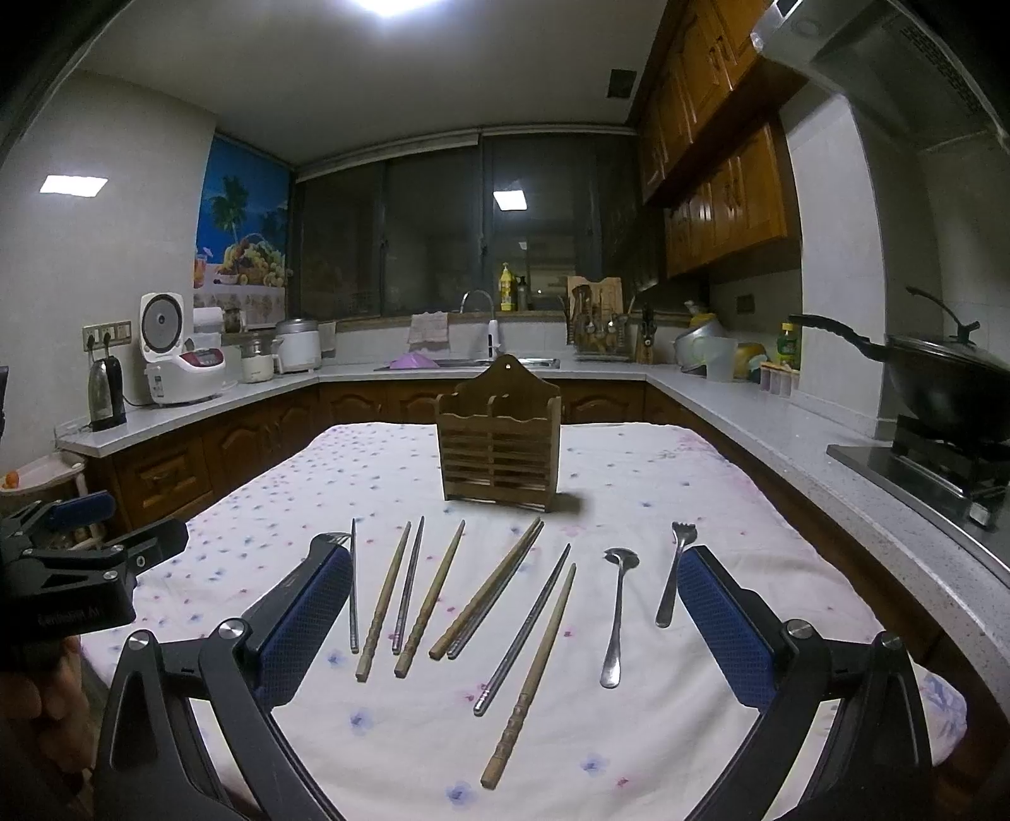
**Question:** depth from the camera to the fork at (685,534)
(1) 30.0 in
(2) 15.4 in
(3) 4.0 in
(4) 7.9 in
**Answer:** 2

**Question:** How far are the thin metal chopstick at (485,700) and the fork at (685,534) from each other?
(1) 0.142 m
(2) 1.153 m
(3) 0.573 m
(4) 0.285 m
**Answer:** 4

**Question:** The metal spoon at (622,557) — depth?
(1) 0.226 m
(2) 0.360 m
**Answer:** 2

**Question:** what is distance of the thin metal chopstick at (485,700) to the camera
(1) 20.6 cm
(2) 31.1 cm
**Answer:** 1

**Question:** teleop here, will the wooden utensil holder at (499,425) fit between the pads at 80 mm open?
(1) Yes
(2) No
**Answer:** 2

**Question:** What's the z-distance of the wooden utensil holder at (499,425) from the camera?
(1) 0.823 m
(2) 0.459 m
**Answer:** 2

